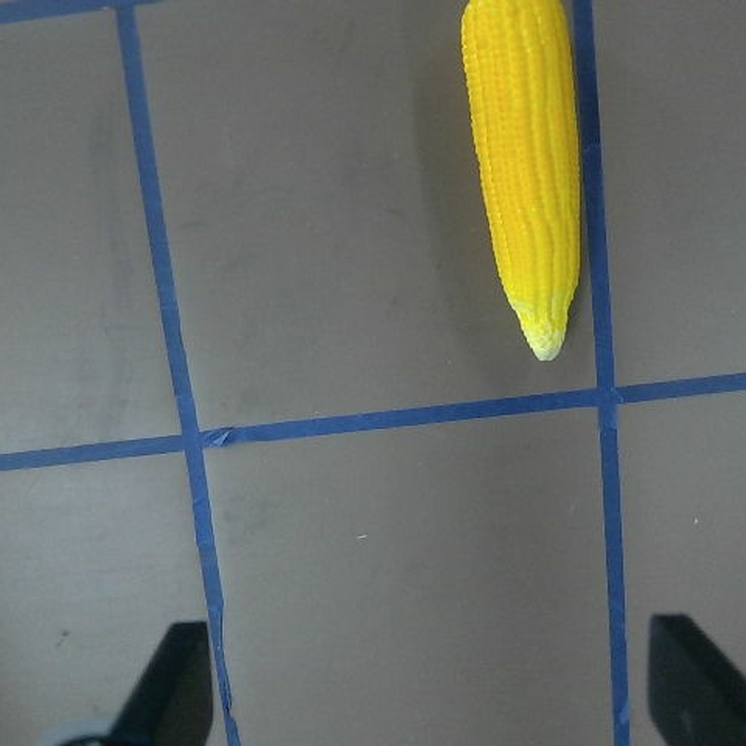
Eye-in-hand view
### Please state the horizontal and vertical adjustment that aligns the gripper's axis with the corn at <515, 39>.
right: 5 cm / up: 19 cm

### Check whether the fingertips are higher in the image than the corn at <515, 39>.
no

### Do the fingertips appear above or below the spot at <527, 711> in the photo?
above

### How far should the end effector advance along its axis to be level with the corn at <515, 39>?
19 cm

